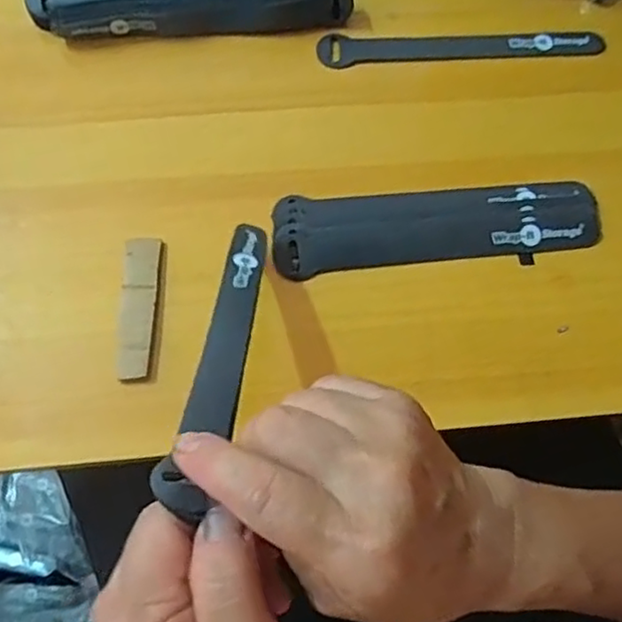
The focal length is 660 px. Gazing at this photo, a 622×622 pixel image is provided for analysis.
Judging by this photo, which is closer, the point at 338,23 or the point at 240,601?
the point at 240,601

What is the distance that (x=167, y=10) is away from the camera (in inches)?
17.36

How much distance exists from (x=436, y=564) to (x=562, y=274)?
0.24 m

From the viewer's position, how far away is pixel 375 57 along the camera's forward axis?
0.46 meters

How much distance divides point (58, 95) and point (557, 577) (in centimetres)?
38.9

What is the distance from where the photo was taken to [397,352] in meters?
0.38

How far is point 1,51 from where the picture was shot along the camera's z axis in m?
0.44

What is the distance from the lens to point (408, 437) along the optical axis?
224 millimetres

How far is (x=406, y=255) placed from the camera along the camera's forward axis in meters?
0.40

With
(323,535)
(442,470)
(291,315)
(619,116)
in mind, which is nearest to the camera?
(323,535)

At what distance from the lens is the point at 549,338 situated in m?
0.39

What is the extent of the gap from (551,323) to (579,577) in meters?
0.17

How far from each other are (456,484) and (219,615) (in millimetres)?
93

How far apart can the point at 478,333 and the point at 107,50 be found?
0.30 meters

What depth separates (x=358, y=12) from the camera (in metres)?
0.47

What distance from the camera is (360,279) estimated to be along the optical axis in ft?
1.30

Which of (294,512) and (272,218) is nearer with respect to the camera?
(294,512)

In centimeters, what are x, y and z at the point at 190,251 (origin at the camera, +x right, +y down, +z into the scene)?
(-7.2, -3.6, 39.8)

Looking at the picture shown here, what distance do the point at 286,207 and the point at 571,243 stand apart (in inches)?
6.97

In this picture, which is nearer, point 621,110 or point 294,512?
point 294,512

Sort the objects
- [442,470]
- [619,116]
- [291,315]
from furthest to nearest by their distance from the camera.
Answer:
[619,116]
[291,315]
[442,470]

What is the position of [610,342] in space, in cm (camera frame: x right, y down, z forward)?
(18.2, 1.9, 40.2)

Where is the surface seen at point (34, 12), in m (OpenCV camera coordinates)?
(-0.185, -0.200, 0.442)
